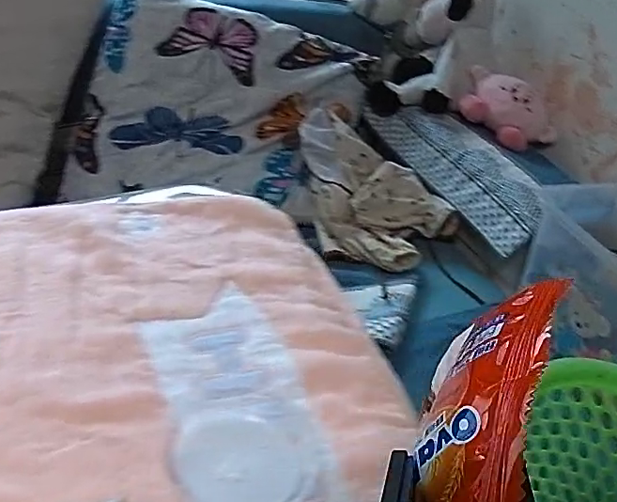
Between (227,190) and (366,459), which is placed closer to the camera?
(366,459)

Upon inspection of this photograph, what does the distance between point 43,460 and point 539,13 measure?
4.136 feet

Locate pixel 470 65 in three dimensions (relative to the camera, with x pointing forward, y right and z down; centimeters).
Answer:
(120.4, 33.8, -41.8)

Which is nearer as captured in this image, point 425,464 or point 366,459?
point 425,464

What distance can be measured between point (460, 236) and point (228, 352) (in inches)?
32.08

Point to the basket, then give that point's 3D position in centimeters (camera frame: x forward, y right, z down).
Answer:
[603, 428], at (43.5, 25.2, 15.2)

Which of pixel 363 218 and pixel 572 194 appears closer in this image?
pixel 572 194

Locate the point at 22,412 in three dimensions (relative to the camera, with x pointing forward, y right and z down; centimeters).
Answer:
(31.6, -18.2, 9.0)

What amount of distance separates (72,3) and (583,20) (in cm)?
102.1

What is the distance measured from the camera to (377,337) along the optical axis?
2.744ft

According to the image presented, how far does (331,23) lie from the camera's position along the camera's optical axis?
4.257ft

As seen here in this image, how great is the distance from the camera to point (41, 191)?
1.042m

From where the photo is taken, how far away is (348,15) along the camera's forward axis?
1.320 metres

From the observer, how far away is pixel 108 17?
1041 millimetres

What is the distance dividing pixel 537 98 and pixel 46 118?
1.005 meters

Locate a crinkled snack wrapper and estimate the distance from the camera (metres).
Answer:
[485, 428], 0.095 metres

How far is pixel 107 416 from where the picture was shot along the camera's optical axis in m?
0.327

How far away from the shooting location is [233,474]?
31.1 centimetres

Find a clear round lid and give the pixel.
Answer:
(246, 465)

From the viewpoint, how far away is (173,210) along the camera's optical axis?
52.2cm
